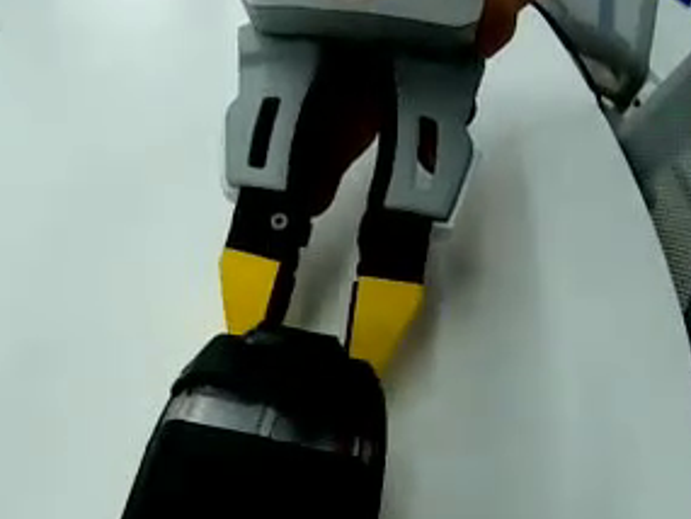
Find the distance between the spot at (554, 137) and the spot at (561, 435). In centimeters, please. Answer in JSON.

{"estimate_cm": 23.2}

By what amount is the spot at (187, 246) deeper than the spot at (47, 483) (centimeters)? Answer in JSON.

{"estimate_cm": 8.4}

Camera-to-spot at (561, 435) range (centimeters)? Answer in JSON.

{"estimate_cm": 19.2}

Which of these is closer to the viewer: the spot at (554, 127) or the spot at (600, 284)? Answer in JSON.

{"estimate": "spot at (600, 284)"}

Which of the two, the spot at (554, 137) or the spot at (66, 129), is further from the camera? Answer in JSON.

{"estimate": "spot at (554, 137)"}

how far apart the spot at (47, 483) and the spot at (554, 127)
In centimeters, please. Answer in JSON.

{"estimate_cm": 38.4}

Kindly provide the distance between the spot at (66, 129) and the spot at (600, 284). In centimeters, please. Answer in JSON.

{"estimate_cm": 32.9}

